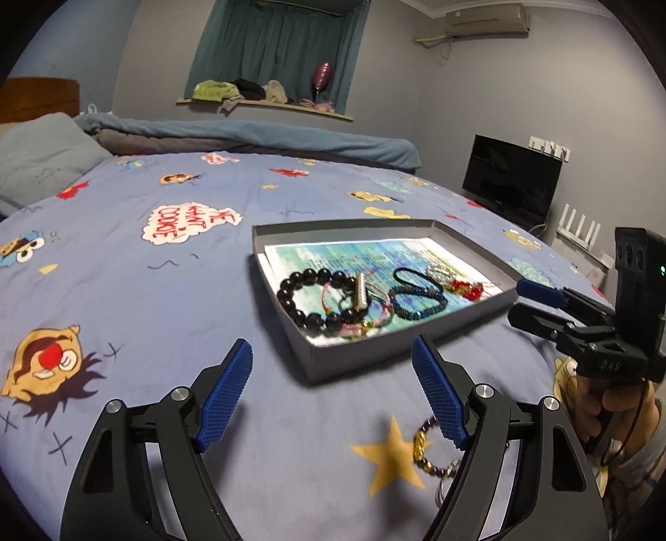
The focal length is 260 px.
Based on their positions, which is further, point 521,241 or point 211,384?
point 521,241

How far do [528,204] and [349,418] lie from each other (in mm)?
1635

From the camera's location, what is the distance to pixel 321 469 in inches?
4.09

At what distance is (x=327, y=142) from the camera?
109.7 cm

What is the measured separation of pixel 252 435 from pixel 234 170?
28.16 inches

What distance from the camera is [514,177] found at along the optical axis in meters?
1.224

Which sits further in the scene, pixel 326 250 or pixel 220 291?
pixel 326 250

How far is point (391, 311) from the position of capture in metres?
0.227

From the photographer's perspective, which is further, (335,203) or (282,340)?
(335,203)

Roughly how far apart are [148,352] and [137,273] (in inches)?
4.30

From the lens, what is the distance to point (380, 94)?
6.699 feet

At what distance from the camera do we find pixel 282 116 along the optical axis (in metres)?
1.911

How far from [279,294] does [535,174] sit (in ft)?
5.370

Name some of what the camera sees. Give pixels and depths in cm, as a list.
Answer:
- bed (333, 430): 12.4 cm

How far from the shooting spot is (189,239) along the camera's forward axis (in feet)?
0.908

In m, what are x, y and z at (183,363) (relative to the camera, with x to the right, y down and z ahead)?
(-0.099, 0.058, 0.140)

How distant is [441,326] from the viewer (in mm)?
184

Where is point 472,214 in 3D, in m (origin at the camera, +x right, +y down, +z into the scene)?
(0.436, -0.191, 0.705)
